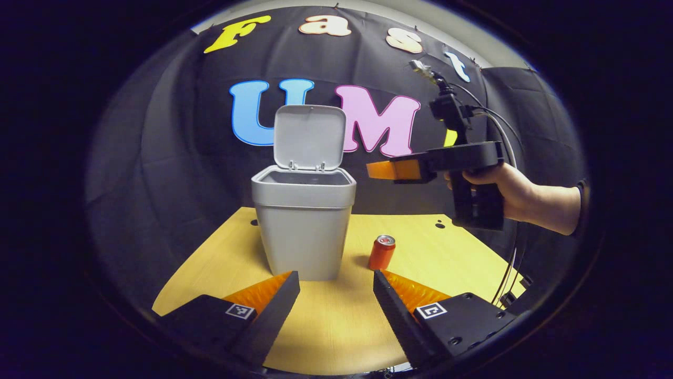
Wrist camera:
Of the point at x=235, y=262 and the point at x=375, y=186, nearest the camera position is the point at x=235, y=262.
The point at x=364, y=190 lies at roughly 71.4 cm from the camera.
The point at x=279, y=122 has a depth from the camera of 38.0 cm.
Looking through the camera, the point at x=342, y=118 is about 40.6 cm away.
